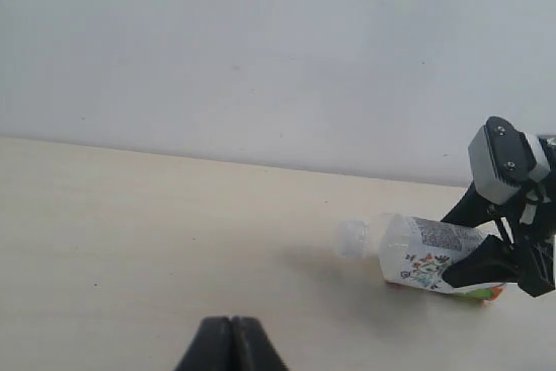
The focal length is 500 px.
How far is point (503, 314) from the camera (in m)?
0.517
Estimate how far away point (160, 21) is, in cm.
54.0
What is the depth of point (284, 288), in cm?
47.8
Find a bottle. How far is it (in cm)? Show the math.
Position in the image: (415, 248)
Edge pixels: (416, 286), (429, 220)
Size in the image = sqrt((429 - 416)**2 + (286 - 220)**2) = 67 px
Physical size ~ 6.9 cm
Distance = focal length * physical size / size in the image = 500 * 6.9 / 67 = 51.5 cm
